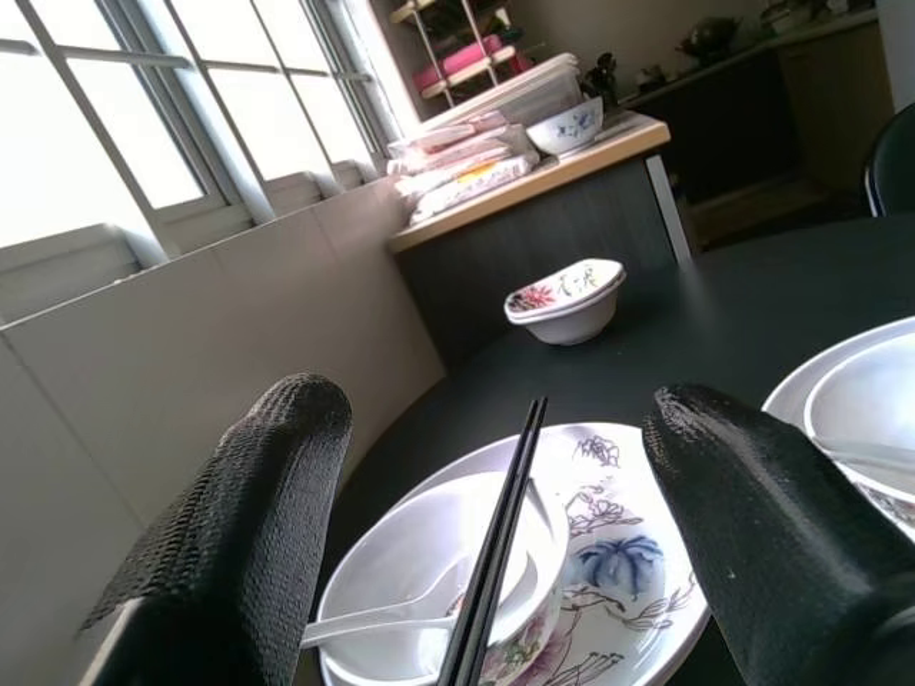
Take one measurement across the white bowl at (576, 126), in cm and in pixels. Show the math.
Physical size: about 10.0 cm
Edge pixels: (536, 146), (602, 115)
Apparent size = sqrt((602 - 536)^2 + (146 - 115)^2) = 73 px
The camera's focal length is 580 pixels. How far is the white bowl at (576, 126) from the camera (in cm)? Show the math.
Depth = focal length * physical size / apparent size = 580 * 10.0 / 73 = 79.5 cm
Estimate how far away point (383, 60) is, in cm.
109.0
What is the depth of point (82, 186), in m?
0.503
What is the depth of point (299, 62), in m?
0.944
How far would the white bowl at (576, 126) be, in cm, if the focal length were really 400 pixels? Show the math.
Depth = focal length * physical size / apparent size = 400 * 10.0 / 73 = 54.8 cm
